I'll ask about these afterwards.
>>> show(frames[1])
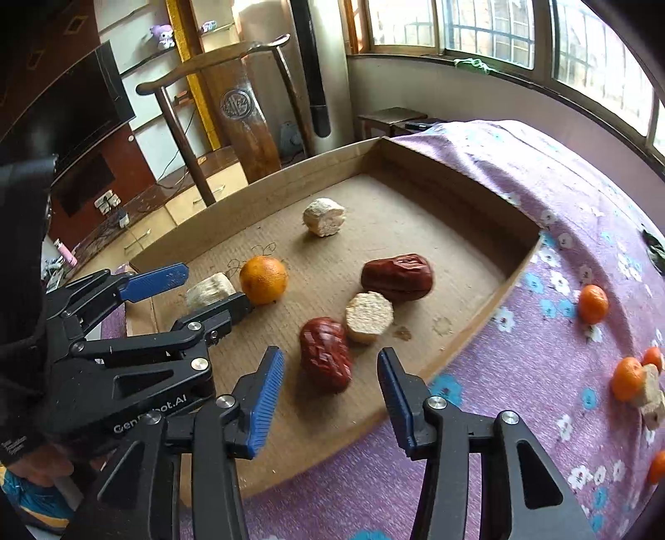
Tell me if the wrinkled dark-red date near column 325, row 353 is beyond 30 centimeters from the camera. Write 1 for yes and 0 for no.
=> 0
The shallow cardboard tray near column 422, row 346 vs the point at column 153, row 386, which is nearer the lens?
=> point at column 153, row 386
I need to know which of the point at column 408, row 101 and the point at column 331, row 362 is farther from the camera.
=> point at column 408, row 101
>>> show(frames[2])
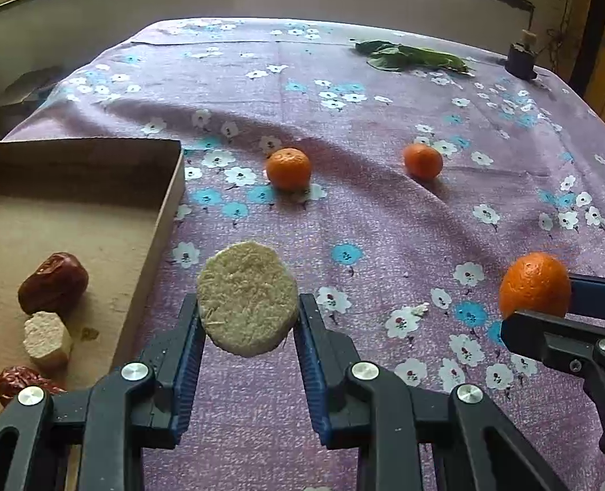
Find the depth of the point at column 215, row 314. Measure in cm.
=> 10.0
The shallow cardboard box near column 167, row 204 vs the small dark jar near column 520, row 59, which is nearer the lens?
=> shallow cardboard box
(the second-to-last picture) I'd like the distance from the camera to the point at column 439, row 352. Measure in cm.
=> 14.9
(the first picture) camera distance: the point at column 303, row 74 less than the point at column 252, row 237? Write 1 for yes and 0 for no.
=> 0
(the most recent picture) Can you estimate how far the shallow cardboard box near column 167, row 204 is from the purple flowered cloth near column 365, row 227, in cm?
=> 13.5
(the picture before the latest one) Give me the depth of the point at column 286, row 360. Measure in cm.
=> 15.6
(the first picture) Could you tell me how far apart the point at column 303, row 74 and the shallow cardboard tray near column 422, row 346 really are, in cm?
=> 188.5
